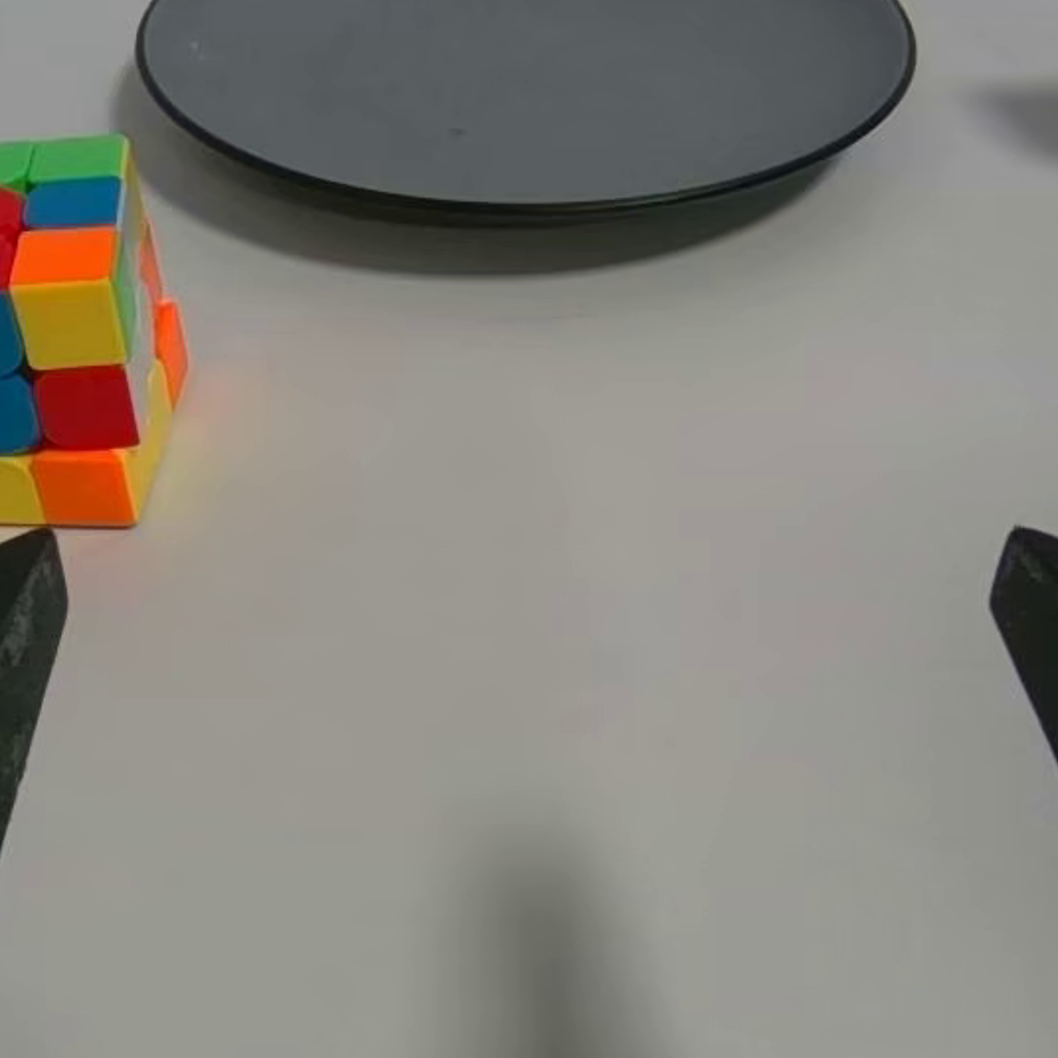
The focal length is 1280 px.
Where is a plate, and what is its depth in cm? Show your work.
Position in the image: (499, 50)
Opposite edges: (137, 53), (914, 53)
Size in pixels = 914 - 137 = 777 px
Actual size ≈ 22.1 cm
Distance = focal length * actual size / size in pixels = 1280 * 22.1 / 777 = 36.4 cm
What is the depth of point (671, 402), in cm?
28.7
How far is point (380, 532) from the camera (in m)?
0.261
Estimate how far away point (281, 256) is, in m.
0.333
